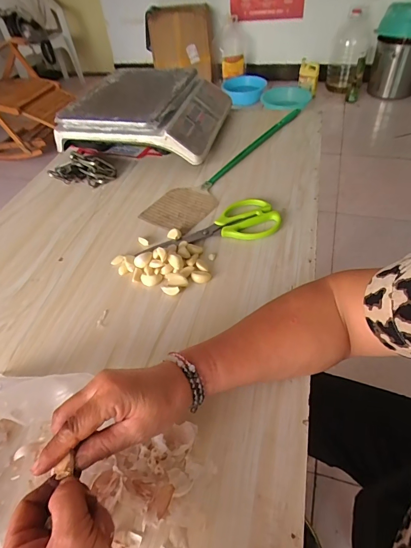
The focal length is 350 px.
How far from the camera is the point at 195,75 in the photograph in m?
0.836

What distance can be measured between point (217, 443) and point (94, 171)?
573 millimetres

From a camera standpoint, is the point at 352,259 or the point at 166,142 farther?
the point at 352,259

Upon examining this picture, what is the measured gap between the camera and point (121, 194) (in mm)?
706

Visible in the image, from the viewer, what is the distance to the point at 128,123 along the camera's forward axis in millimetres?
673

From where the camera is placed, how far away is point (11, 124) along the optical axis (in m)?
2.119

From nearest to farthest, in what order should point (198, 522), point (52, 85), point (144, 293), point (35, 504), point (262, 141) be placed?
point (35, 504) < point (198, 522) < point (144, 293) < point (262, 141) < point (52, 85)

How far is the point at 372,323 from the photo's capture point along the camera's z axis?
34.1 centimetres

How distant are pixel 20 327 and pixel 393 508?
0.531 metres

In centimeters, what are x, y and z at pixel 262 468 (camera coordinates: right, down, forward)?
(5.5, 18.9, 33.7)

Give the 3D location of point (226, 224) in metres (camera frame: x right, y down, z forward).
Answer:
(0.036, -0.083, 0.581)

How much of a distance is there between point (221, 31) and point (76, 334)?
8.412 feet

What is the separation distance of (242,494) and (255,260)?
0.308m

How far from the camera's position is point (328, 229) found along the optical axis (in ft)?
5.405

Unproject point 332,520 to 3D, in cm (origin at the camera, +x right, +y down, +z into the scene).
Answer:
(31.8, 61.6, 86.8)

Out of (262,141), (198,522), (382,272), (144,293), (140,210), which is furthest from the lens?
(262,141)

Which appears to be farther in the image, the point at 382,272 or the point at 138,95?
the point at 138,95

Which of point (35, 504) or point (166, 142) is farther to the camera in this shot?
point (166, 142)

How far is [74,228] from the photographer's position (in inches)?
24.21

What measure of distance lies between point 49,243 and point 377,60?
260.1 centimetres

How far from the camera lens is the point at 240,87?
2.600 m

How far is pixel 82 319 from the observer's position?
477 millimetres

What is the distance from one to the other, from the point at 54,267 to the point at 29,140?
1997mm
